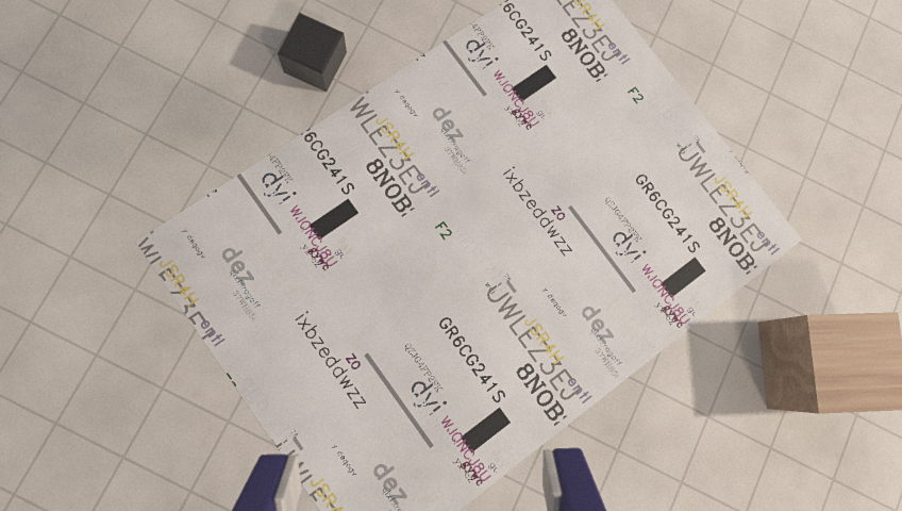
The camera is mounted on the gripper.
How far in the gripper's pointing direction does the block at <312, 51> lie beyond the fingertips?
22.9 centimetres
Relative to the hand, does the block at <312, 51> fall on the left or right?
Left
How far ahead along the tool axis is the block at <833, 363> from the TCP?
14.5 centimetres
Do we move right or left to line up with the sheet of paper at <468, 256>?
Right
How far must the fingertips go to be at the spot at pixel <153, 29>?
31.4 centimetres
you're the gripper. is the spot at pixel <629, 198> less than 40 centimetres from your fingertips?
Yes
